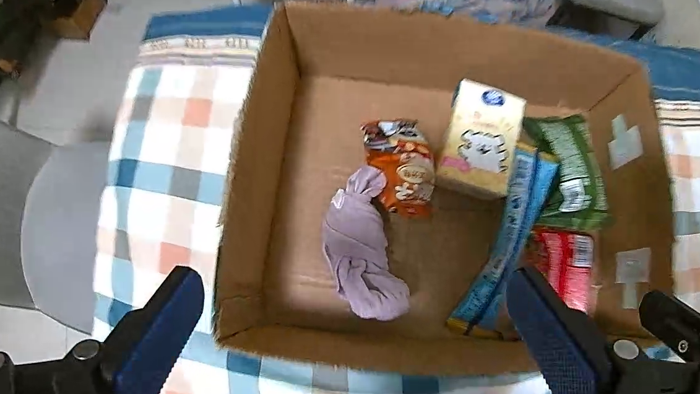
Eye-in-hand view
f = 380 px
The open cardboard box located at (x=251, y=139), when compared with the green packet located at (x=573, y=163) in the photo, sits on the left.
The open cardboard box located at (x=251, y=139) sits, compared with the blue packet located at (x=511, y=233), to the left in the photo.
the on-screen vertical direction for getting the blue packet located at (x=511, y=233) to the green packet located at (x=573, y=163) is up
The way the blue packet located at (x=511, y=233) must go, vertically in the frame, to land at the orange snack bag located at (x=403, y=170) is up.
from the camera's view, the knotted lilac cloth located at (x=359, y=251) is, relative to the blue packet located at (x=511, y=233), on the left.
For the orange snack bag located at (x=403, y=170) to get to the open cardboard box located at (x=251, y=139), it must be dragged across the image to the left.
With respect to the cream tissue pack located at (x=483, y=139), the knotted lilac cloth located at (x=359, y=251) is positioned to the left in the frame.
The answer for where the knotted lilac cloth located at (x=359, y=251) is vertically in the image relative to the cream tissue pack located at (x=483, y=139) is down.
